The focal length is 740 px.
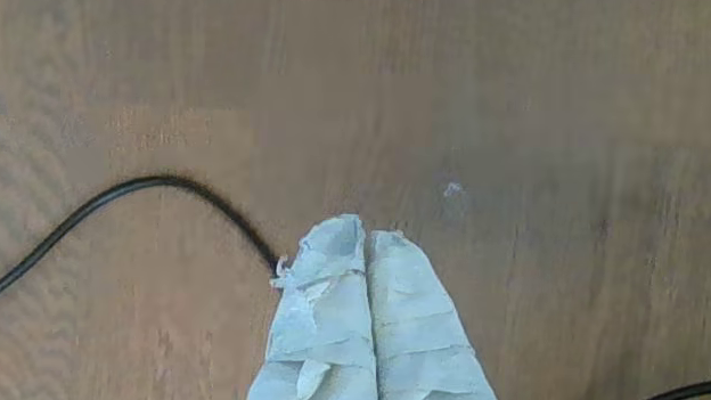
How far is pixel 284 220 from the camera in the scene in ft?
1.888

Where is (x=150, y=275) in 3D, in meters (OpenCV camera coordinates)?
(-0.163, 0.060, 0.571)

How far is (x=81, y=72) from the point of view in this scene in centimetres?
57.6

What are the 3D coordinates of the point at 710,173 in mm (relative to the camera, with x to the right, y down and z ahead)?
(265, -18, 585)

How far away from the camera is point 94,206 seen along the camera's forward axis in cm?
57.0

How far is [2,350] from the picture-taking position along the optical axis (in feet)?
1.855

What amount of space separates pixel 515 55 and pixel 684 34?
12.5 centimetres

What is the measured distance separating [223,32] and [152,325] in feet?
0.774

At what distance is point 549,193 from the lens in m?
0.581

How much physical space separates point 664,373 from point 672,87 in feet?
0.712

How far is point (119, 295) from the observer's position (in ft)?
1.868

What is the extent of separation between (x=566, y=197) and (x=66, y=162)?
0.390 metres

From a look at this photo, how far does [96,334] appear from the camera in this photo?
0.568 m

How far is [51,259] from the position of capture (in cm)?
56.9

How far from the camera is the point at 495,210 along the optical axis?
0.580 meters

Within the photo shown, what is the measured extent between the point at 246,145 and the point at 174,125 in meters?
0.059

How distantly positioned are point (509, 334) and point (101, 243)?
32.8 centimetres

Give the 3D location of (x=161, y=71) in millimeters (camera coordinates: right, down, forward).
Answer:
(-153, -100, 577)
